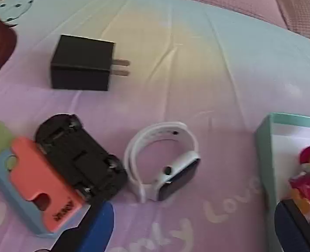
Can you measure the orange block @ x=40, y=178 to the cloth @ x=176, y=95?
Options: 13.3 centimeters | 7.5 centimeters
13.3 centimeters
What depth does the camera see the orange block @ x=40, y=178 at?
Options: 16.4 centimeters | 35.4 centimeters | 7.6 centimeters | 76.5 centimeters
16.4 centimeters
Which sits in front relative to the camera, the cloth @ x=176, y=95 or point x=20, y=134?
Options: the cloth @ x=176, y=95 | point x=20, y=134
point x=20, y=134
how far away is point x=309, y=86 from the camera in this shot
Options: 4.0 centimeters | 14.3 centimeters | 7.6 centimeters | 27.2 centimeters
27.2 centimeters
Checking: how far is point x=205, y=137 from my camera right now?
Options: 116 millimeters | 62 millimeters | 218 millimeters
218 millimeters
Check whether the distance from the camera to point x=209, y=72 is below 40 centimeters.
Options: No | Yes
Yes
